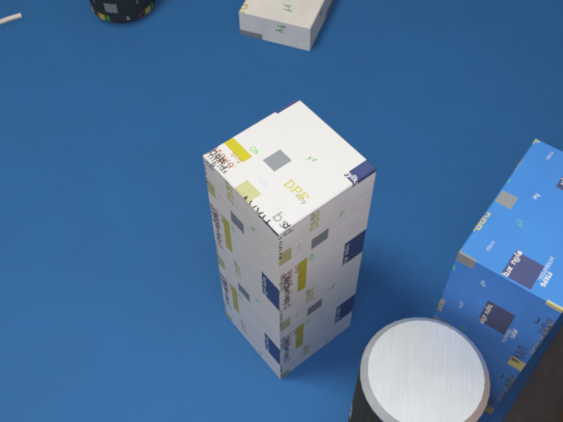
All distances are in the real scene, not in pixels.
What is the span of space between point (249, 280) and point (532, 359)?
0.756 ft

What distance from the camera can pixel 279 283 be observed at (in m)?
0.406

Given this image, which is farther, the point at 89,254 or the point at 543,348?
the point at 89,254

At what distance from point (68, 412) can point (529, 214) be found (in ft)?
1.112

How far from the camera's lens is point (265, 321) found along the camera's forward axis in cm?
47.1

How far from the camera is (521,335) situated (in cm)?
41.3

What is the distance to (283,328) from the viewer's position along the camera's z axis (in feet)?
1.501

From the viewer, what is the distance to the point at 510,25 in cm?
74.1

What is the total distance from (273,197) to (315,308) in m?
0.122

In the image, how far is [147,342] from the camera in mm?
540

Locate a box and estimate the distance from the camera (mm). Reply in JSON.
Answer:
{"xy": [288, 232], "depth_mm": 371}

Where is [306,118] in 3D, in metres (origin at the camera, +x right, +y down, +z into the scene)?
(0.014, -0.052, 0.409)

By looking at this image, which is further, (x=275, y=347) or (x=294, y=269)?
(x=275, y=347)

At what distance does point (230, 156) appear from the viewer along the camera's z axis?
0.393m

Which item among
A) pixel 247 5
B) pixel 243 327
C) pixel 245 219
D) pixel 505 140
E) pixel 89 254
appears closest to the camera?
pixel 245 219

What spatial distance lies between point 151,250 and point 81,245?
0.058 metres

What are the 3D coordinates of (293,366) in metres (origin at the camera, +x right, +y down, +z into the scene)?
(0.008, 0.113, 0.523)

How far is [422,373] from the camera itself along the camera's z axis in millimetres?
410
